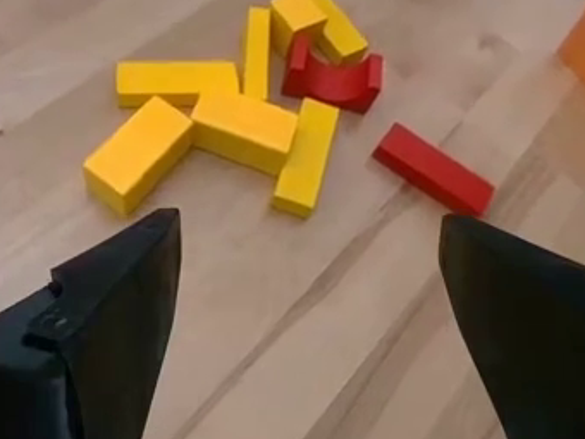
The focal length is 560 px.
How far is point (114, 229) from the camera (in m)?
0.31
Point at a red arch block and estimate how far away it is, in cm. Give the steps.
Pixel: (346, 86)
Edge pixels: (287, 63), (381, 86)
Apparent size = √((381 − 287)² + (86 − 63)²) = 97 px
True size ≈ 6.3 cm
Distance from the camera = focal length × true size / apparent size = 560 × 6.3 / 97 = 36.4 cm
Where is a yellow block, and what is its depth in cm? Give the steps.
Pixel: (140, 154)
Edge pixels: (99, 196), (176, 110)
Apparent size = √((176 − 99)² + (196 − 110)²) = 115 px
True size ≈ 6.4 cm
Distance from the camera = focal length × true size / apparent size = 560 × 6.4 / 115 = 31.2 cm
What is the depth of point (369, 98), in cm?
37.1
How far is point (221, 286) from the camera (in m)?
0.30
